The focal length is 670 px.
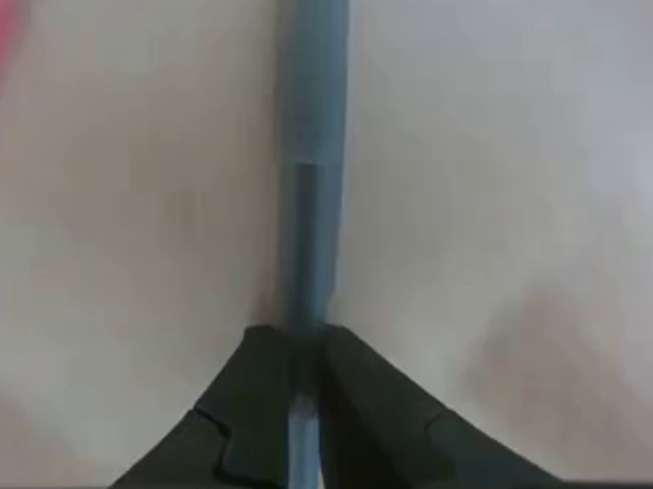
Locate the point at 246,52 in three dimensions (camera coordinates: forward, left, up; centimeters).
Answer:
(9.6, 1.2, 2.8)

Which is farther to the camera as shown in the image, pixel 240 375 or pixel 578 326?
pixel 578 326

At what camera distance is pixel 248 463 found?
62mm

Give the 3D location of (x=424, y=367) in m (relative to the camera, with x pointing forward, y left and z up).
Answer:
(0.117, -0.016, -0.021)

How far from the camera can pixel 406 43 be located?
0.100 metres

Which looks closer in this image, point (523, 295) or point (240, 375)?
point (240, 375)

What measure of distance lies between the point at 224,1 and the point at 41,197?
4.0 cm

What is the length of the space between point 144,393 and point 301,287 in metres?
0.032

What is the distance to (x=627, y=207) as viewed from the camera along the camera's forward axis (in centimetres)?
11.5

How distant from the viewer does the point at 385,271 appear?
11.0 centimetres

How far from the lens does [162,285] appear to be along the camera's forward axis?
0.104m

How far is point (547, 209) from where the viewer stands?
4.43 inches

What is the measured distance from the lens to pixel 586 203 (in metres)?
0.114

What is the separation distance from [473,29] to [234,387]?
63 millimetres

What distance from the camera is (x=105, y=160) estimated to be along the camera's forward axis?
0.096 m

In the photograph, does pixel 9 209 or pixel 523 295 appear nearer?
pixel 9 209

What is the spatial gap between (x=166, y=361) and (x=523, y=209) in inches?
2.46

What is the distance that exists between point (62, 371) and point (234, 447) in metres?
0.052

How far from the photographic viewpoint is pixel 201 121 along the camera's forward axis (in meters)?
0.097

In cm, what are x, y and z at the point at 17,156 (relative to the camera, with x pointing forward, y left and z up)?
(9.3, 4.6, 1.3)

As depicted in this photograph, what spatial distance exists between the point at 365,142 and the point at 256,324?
3.4 centimetres
